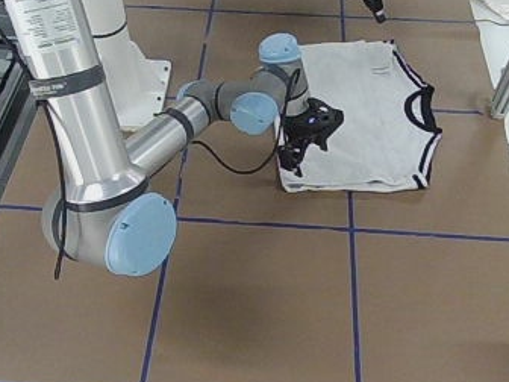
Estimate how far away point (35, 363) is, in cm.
105.8
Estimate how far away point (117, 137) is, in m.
0.724
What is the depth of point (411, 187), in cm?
129.8
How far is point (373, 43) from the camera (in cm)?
157.5
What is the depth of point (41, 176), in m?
1.319
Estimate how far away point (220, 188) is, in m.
1.303
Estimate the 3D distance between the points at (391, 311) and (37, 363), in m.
0.695
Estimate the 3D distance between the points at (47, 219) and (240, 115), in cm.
38.7
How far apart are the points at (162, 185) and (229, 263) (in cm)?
26.8
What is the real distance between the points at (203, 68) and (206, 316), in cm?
76.2
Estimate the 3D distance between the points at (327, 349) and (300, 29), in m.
1.019
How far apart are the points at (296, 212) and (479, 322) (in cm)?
44.3
